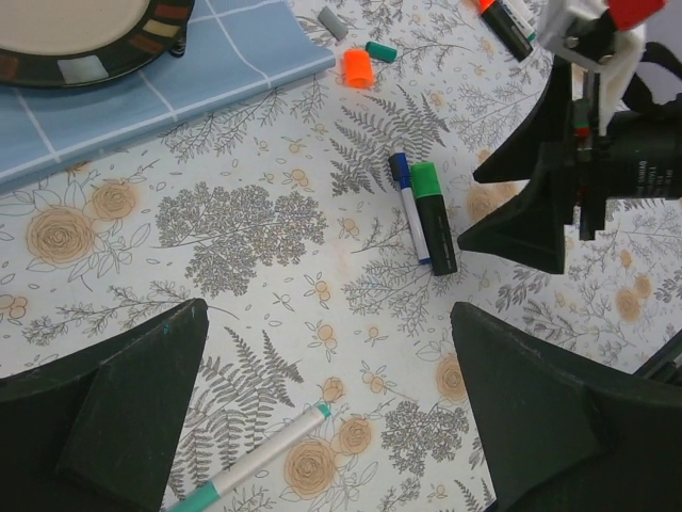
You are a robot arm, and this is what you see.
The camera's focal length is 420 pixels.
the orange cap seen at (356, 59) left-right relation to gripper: right
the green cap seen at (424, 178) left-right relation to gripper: right
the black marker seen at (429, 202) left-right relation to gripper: right
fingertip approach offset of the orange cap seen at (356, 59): 30.7 cm
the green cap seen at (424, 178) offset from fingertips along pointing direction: 22.0 cm
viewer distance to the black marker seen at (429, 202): 37.9 cm
